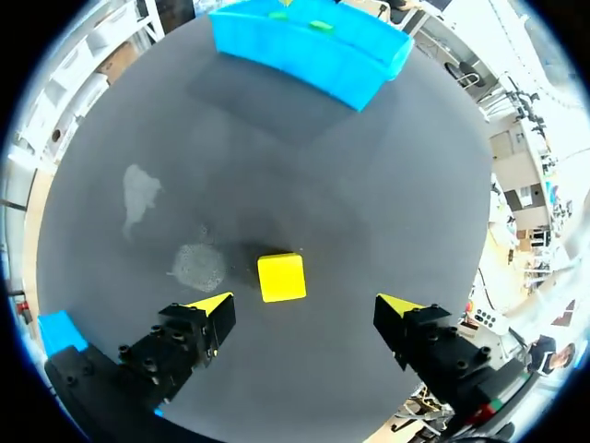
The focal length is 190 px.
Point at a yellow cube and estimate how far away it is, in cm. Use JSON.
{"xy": [281, 277], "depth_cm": 12.6}
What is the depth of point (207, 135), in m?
0.16
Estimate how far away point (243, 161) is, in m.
0.16
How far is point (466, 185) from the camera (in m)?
0.22
